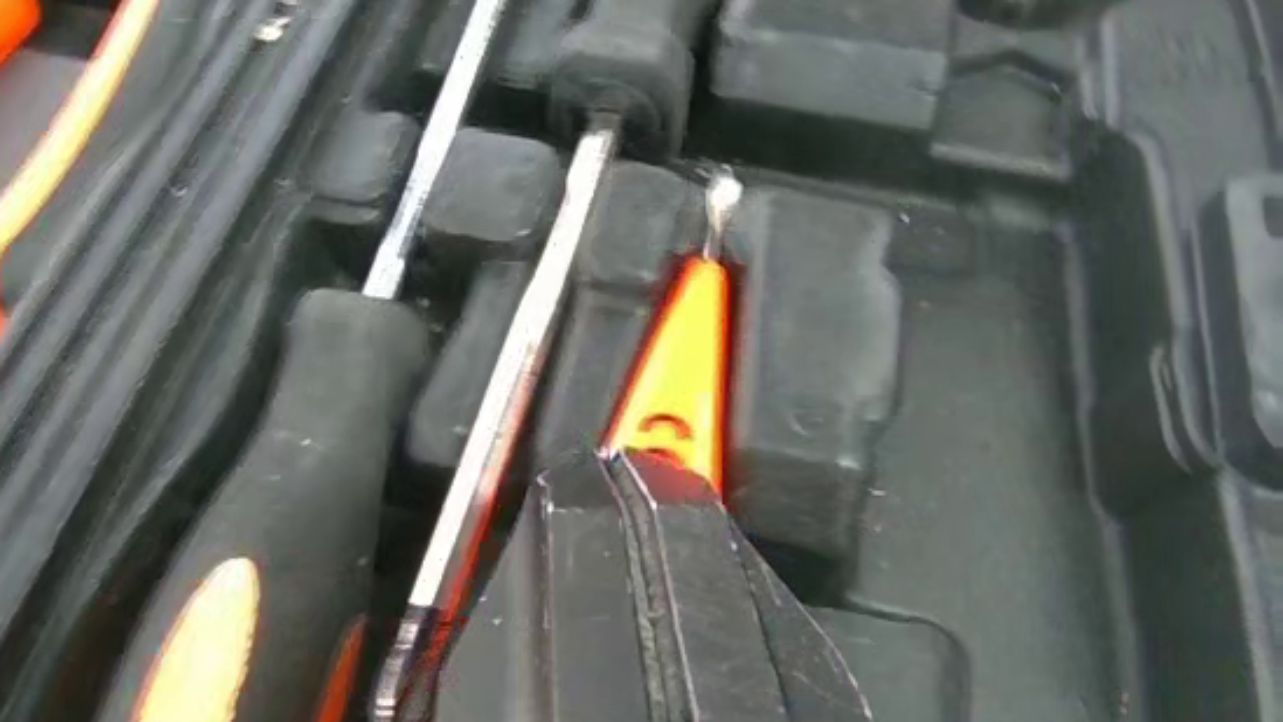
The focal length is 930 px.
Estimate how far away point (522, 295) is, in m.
0.121
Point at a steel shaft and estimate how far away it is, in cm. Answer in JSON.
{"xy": [515, 407], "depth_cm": 11.3}
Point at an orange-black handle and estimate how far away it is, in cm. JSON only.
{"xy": [232, 690], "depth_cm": 9.1}
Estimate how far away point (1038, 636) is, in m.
0.112
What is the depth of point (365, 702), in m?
0.102
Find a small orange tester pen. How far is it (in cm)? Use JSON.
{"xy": [678, 358], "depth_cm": 11.3}
